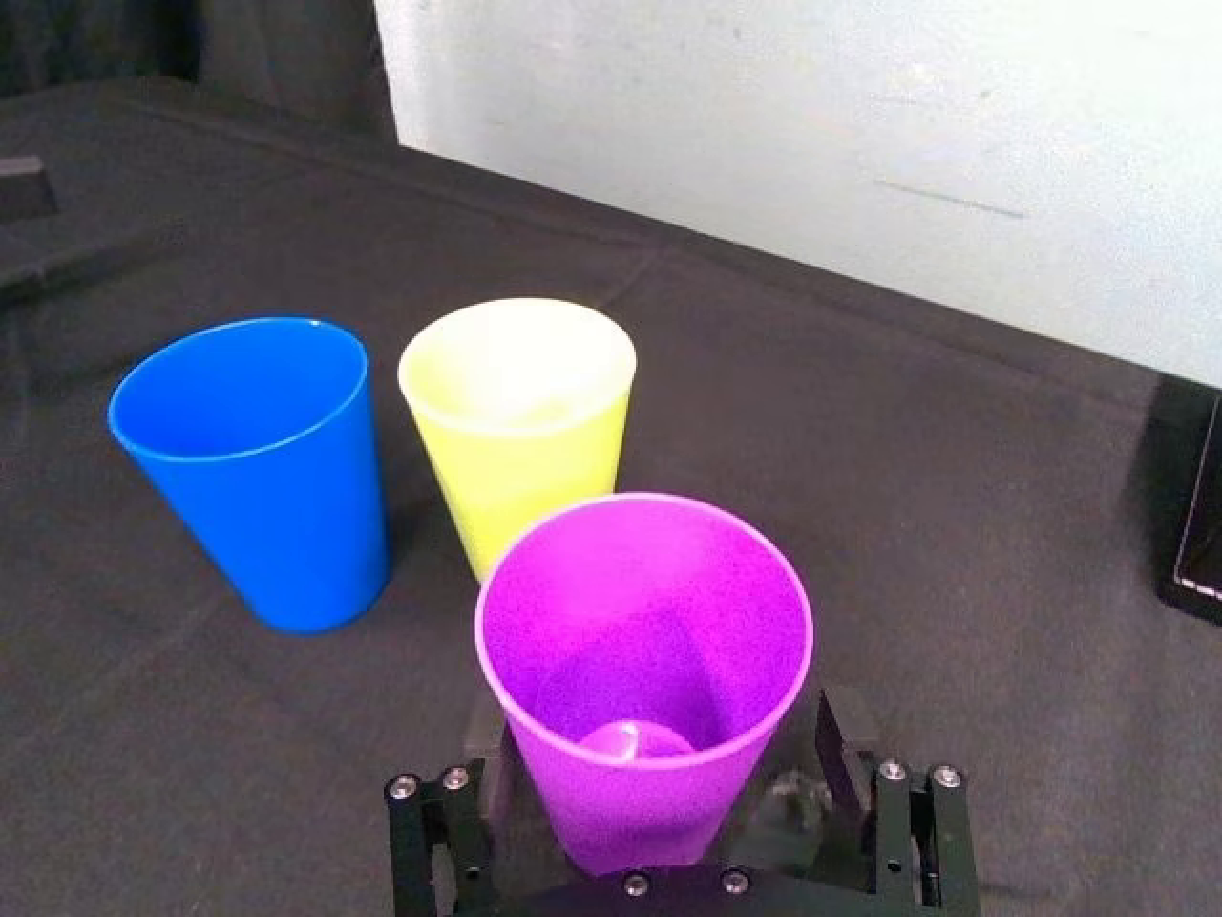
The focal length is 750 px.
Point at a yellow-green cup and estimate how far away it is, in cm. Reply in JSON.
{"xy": [516, 386], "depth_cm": 24.0}
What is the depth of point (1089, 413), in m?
0.320
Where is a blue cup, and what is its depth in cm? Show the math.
Location: (243, 419)
Opposite edges: (193, 335), (386, 577)
Span in the image = √((386 − 193)² + (577 − 335)²) = 310 px
Real span ≈ 9.1 cm
Distance from the camera = focal length × real span / span in the image = 750 × 9.1 / 310 = 22.0 cm
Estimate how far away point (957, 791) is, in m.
0.146
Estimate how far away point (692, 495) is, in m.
0.284
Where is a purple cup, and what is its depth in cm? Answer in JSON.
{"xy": [646, 629], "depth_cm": 19.0}
